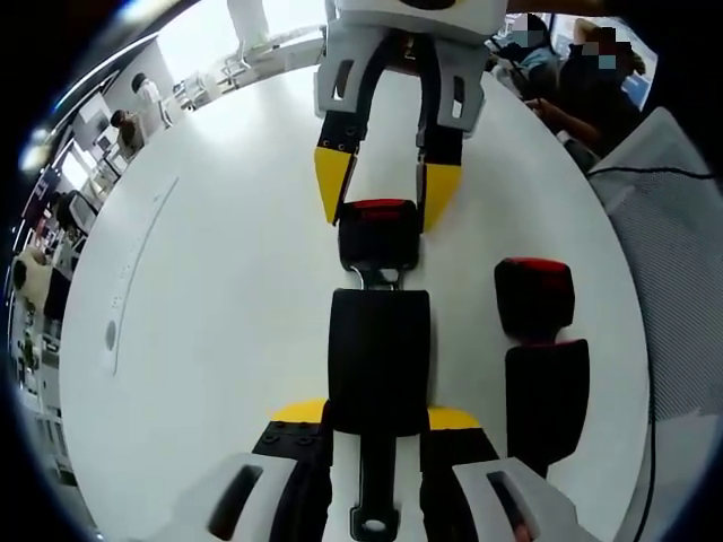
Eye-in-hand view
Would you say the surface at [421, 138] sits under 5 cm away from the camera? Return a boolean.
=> False
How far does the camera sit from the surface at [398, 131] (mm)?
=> 216 mm
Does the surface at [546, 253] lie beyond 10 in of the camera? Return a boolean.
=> False
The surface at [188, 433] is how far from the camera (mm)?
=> 118 mm
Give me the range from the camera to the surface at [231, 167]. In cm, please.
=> 22.1 cm
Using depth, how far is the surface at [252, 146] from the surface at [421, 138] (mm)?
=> 228 mm
